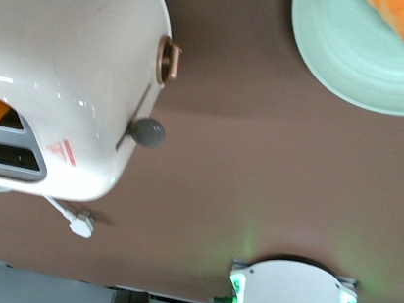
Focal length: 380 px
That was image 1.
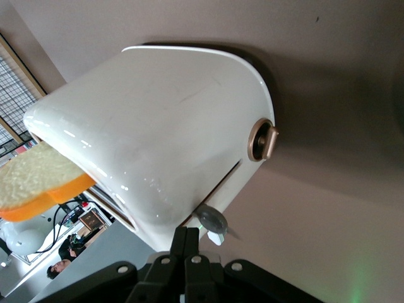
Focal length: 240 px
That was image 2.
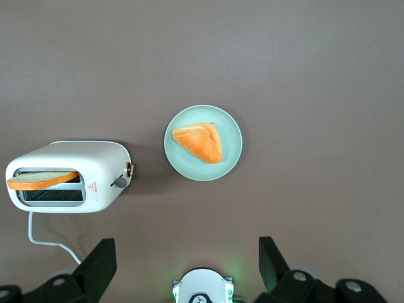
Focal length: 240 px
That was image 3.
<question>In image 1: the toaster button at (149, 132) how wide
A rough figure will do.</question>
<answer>25 millimeters</answer>
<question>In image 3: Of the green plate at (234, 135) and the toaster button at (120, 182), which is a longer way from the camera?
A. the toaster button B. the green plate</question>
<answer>B</answer>
